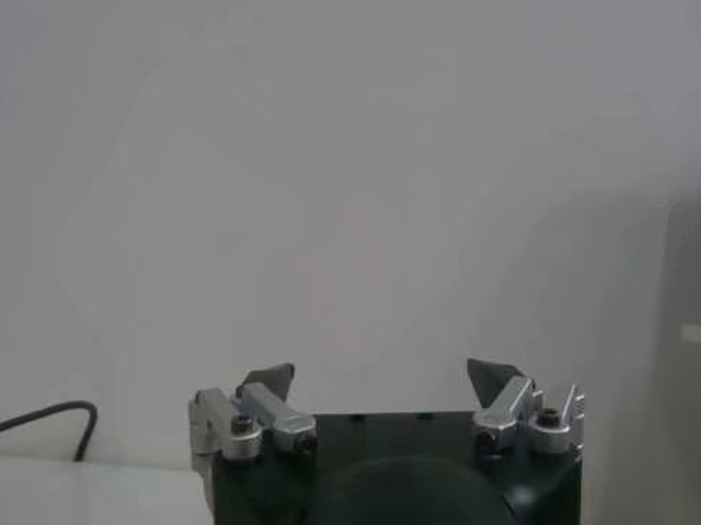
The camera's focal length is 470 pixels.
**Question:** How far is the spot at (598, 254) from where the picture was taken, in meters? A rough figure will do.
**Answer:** Close to 0.54 meters.

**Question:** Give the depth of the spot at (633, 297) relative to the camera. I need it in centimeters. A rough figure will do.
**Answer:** About 54 centimeters from the camera.

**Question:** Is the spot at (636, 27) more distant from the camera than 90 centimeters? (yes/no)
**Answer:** no

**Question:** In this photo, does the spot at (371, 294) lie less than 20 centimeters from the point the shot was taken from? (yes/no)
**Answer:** no

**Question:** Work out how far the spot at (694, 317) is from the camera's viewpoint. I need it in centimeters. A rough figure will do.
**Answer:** The spot at (694, 317) sits about 55 centimeters away.

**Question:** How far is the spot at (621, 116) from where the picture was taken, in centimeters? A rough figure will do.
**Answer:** 56 centimeters, roughly.

